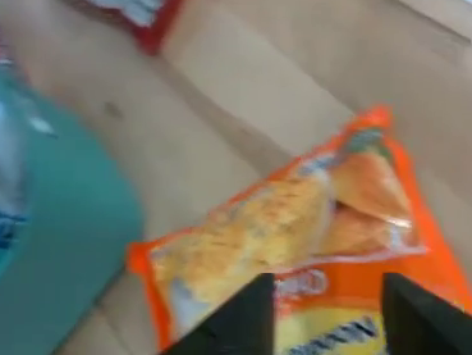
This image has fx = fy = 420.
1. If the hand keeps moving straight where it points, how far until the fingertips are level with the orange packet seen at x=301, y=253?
0.058 m.
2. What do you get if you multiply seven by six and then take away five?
You get thirty-seven.
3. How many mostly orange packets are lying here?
There is one mostly orange packet.
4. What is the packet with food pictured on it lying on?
It is lying on a light wooden surface.
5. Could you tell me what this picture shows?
It is a blurry close-up of an orange and yellow packet on a pale wooden surface, with a teal object to the left, part of a red item at the top and dark gripper tips at the bottom.
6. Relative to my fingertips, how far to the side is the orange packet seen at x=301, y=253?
Left by 0.010 m.
